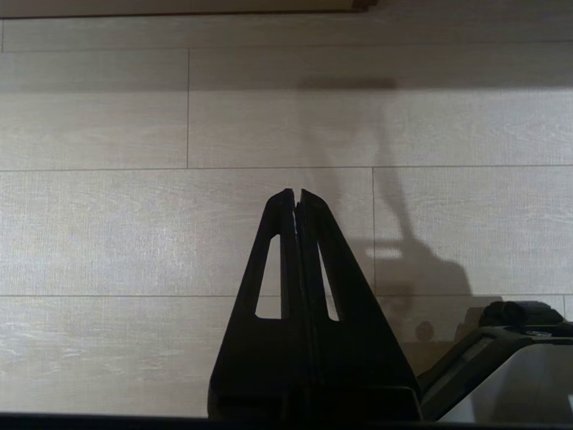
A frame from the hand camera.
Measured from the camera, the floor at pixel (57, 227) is 58.5 cm away.
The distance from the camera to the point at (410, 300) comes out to 59.8 cm.
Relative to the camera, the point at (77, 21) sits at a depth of 60.9 cm.
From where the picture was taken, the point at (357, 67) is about 61.9 cm away.
